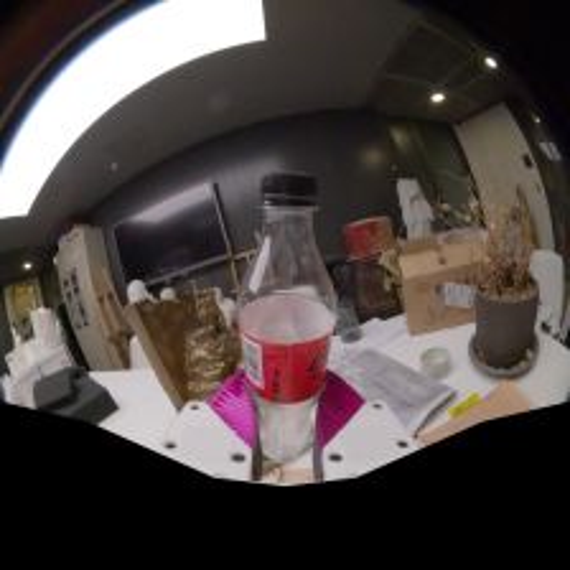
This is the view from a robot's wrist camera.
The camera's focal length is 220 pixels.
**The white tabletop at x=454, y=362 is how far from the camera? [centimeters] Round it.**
44 cm from the camera.

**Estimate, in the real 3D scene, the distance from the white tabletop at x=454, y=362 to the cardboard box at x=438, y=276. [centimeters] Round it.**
They're about 28 cm apart.

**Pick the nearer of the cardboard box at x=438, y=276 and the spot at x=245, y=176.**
The cardboard box at x=438, y=276 is the nearer one.

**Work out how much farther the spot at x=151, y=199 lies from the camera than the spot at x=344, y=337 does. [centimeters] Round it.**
It's 142 cm deeper.

